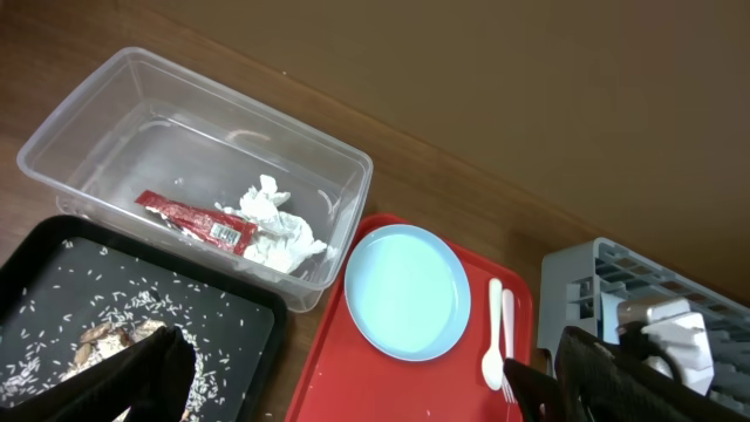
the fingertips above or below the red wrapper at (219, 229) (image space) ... Below.
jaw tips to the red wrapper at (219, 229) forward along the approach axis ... 318 mm.
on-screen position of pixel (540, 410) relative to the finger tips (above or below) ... Below.
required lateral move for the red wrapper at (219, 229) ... Left.
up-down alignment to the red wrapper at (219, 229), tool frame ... Down: 141 mm.
